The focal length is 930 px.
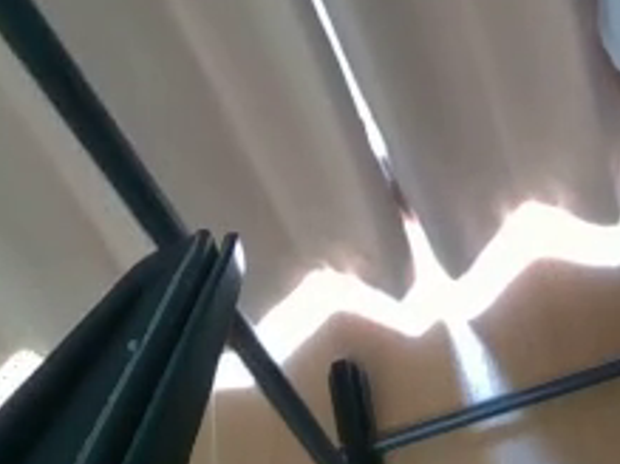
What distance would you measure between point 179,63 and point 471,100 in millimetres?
272

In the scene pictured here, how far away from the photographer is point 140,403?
13.9 cm

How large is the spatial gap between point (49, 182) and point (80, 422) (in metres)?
0.83

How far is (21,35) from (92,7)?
319 mm

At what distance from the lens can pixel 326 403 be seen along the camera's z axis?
1.01 meters

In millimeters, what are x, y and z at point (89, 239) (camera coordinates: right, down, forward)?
(-217, 9, 991)

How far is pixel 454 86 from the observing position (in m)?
0.88

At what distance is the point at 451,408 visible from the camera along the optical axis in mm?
949

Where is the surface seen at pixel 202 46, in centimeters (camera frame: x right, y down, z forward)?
(-8.8, -16.0, 84.0)

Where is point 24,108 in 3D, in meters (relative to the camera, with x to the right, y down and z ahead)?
(-0.243, -0.106, 0.875)

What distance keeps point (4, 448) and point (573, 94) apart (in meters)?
0.83

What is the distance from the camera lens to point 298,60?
0.84 meters

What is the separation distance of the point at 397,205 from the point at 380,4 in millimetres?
240

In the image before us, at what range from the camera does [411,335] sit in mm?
1027

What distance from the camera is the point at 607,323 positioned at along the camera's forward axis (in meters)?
0.94

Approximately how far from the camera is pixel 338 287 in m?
1.07

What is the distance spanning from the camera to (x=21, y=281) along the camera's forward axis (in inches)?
40.67

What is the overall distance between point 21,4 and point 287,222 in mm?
533
